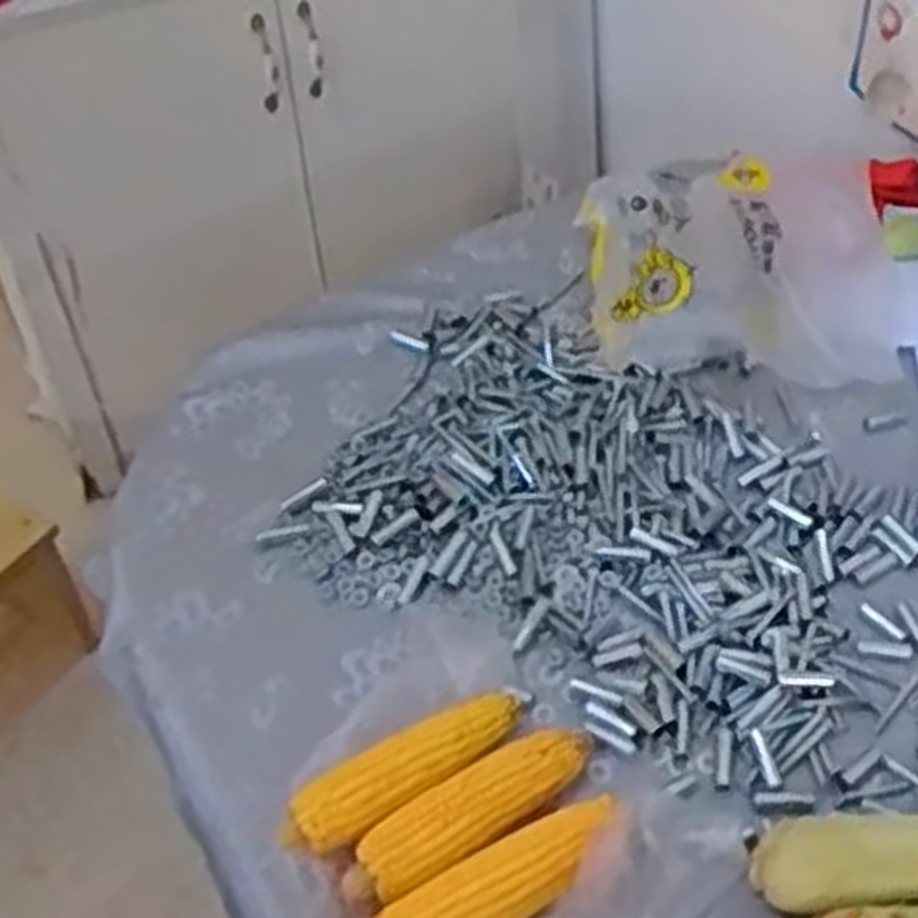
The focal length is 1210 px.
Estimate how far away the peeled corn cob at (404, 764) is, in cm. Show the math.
Endpoints: (291, 841), (509, 691)
Actual size ≈ 16.7 cm
Size in the image = √((509 − 291)² + (841 − 691)²) = 265 px
Distance from the camera = focal length × actual size ÷ size in the image = 1210 × 16.7 ÷ 265 = 76.3 cm
